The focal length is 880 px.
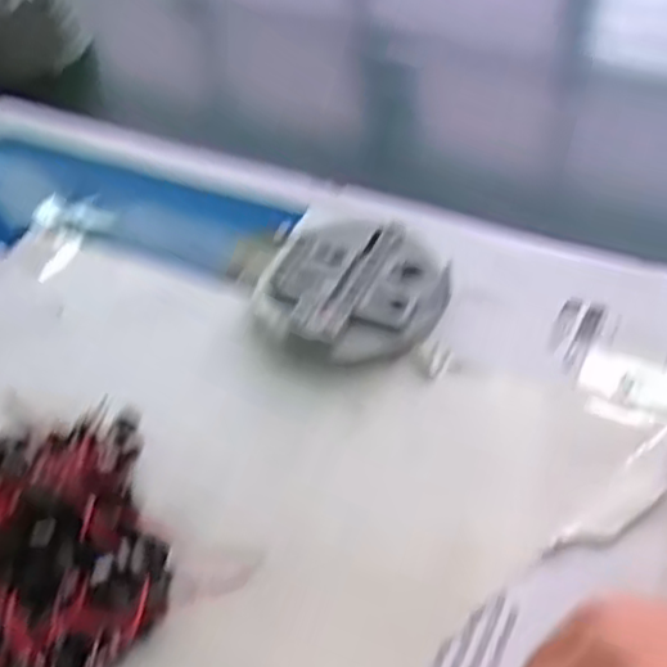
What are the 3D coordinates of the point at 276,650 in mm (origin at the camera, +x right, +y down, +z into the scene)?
(-25, 139, 384)

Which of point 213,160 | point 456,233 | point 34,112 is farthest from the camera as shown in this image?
point 34,112

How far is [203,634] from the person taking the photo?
380 mm

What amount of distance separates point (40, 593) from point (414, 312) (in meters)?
0.222

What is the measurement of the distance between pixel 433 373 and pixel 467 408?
2.5 centimetres

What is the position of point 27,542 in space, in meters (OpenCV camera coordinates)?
(-0.127, 0.088, 0.376)

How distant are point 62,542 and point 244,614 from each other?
0.277ft

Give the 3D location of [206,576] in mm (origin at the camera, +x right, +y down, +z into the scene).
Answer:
(-56, 109, 395)

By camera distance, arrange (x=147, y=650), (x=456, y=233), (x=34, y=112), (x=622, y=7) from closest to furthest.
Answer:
(x=147, y=650) → (x=456, y=233) → (x=34, y=112) → (x=622, y=7)

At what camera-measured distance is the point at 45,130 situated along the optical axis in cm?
65.0

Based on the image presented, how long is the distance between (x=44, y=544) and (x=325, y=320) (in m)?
0.173

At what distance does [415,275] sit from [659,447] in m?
0.159

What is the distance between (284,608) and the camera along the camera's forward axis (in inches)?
15.59

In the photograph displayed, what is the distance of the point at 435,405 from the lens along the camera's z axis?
0.452 metres

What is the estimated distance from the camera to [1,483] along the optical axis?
1.313 feet

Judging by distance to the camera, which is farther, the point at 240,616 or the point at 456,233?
the point at 456,233

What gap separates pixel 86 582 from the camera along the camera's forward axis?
37.7 centimetres

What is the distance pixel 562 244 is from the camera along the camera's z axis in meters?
0.504

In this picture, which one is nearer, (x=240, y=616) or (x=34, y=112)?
(x=240, y=616)

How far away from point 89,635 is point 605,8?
2.248ft

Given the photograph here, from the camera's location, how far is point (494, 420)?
44.4 cm

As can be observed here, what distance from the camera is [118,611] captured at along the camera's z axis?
376mm

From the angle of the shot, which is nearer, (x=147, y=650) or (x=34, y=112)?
(x=147, y=650)
